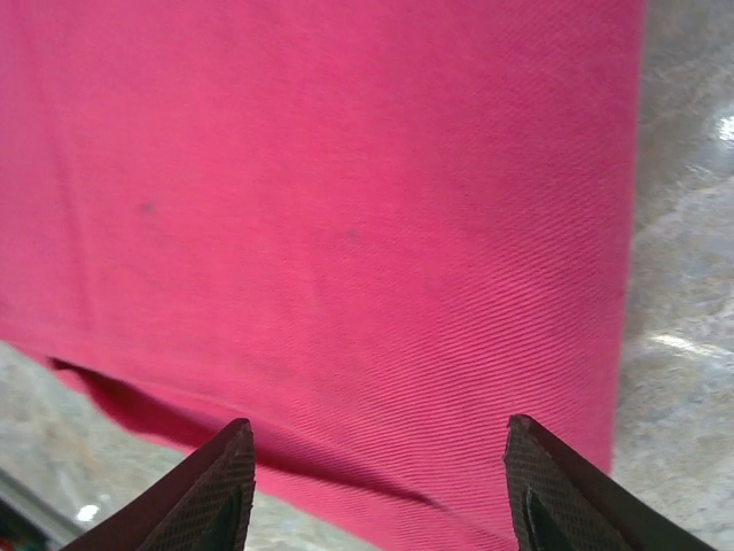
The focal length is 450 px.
<question>Please say if the smooth long pants at [344, 230] is on the left or right of the tool.</question>
<answer>Left</answer>
<question>Along the line the hand is pointing, how far ahead of the fingertips does the smooth long pants at [344, 230] lie?</question>
<answer>0.090 m</answer>
<question>How far is the smooth long pants at [344, 230] from the tool's pointing line, up or down, in the wrist camera image?</question>
<answer>Up 0.015 m</answer>
